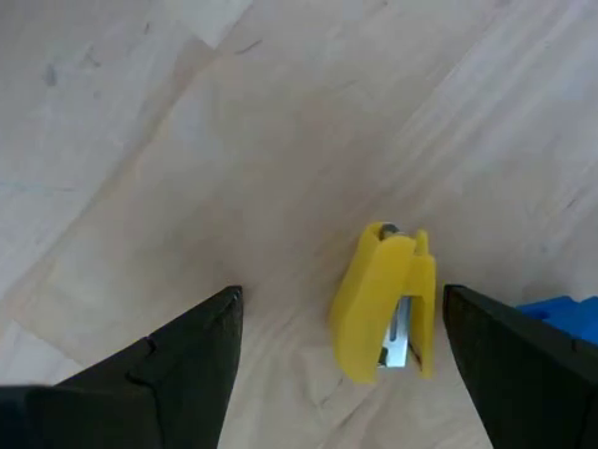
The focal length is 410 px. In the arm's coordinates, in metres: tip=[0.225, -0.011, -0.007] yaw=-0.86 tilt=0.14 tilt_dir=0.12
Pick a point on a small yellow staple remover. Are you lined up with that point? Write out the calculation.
Small yellow staple remover: at (384, 306)
Spot straight below the gripper: (343, 299)
Error right in the image ~ 0.007 m
Error up in the image ~ 0.004 m
Image right, in the arm's axes = (cos(yaw), sin(yaw)) = (cos(-0.86), sin(-0.86)) = (0.652, -0.758)
Image up, in the arm's axes = (-sin(yaw), cos(yaw)) = (0.758, 0.652)
Move = error right * image right + error up * image up = 0.007 * (0.652, -0.758) + 0.004 * (0.758, 0.652) = (0.008, -0.003) m
Goal = tip + move = (0.225, -0.011) + (0.008, -0.003) = (0.233, -0.014) m
Distance to move = sqrt(0.008**2 + (-0.003)**2) = 0.009 m
Lined up (within 0.02 m)? 0.009 < 0.02, so yes
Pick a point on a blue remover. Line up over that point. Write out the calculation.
Blue remover: at (578, 317)
Spot straight below the gripper: (343, 299)
Error right in the image ~ 0.061 m
Error up in the image ~ -0.004 m
Image right, in the arm's axes = (cos(yaw), sin(yaw)) = (cos(-0.86), sin(-0.86)) = (0.652, -0.758)
Image up, in the arm's axes = (-sin(yaw), cos(yaw)) = (0.758, 0.652)
Move = error right * image right + error up * image up = 0.061 * (0.652, -0.758) + (-0.004) * (0.758, 0.652) = (0.037, -0.049) m
Goal = tip + move = (0.225, -0.011) + (0.037, -0.049) = (0.262, -0.060) m
Distance to move = sqrt(0.037**2 + (-0.049)**2) = 0.061 m
Lined up before moving (within 0.02 m)? 0.061 >= 0.02, so no
